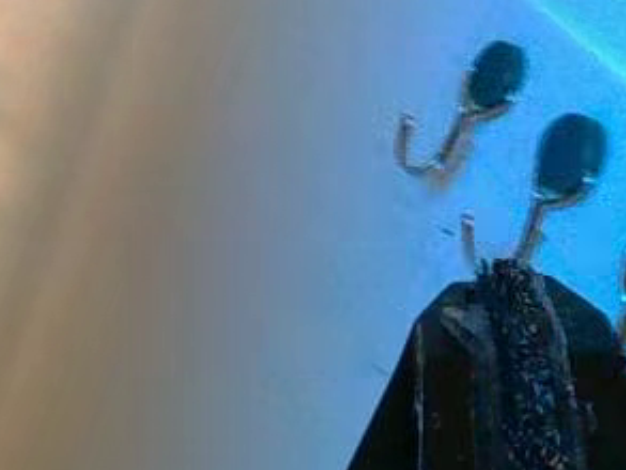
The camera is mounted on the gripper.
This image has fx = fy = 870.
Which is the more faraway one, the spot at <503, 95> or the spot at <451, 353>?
the spot at <503, 95>
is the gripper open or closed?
can't tell from this view
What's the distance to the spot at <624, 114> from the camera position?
13.5 cm
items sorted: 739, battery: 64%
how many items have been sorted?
739 items have been sorted.
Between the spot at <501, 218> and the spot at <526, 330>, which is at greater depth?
the spot at <501, 218>
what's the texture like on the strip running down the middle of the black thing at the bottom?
it looks rough and speckled, with lots of little light flecks.
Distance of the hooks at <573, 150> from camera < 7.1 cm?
nope
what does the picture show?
a dark gripper tip is in front of a bluish surface with a couple of hooks that have dark rounded ends, and there's a blurry tan area on the left.
